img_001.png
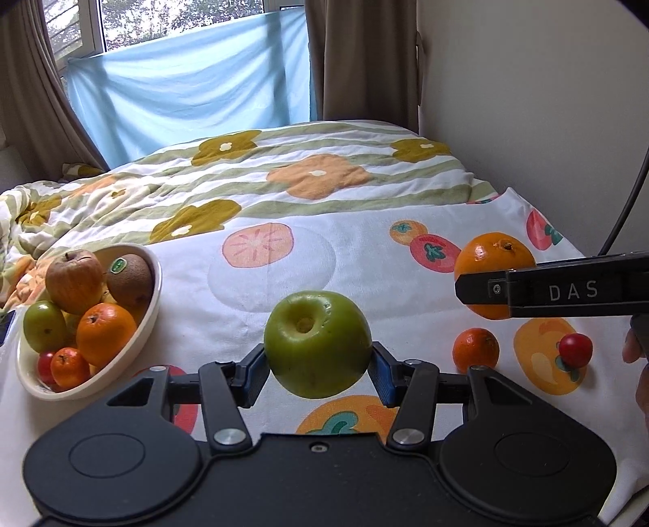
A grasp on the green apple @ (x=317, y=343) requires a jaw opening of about 0.046 metres.
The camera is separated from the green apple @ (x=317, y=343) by 0.119 metres.
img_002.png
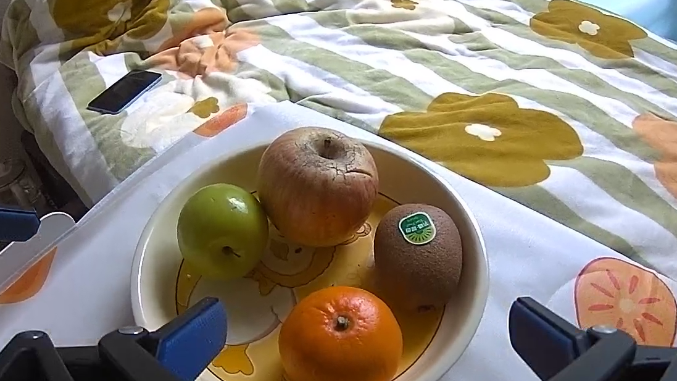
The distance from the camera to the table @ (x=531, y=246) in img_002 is 0.296 metres.
